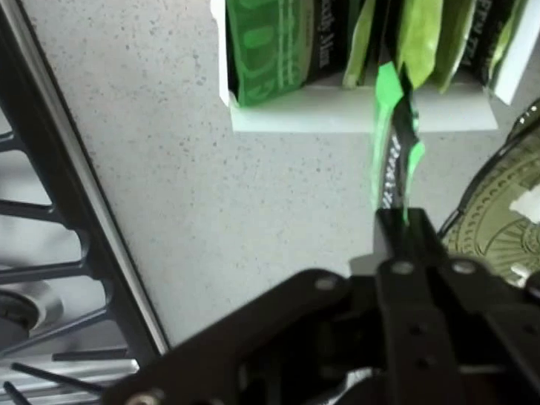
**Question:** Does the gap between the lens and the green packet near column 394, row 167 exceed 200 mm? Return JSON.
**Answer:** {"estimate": false}

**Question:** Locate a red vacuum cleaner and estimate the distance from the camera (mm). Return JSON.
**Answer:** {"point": null, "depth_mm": null}

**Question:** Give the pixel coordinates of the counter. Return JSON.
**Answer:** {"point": [130, 44]}

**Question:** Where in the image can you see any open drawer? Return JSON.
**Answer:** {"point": null}

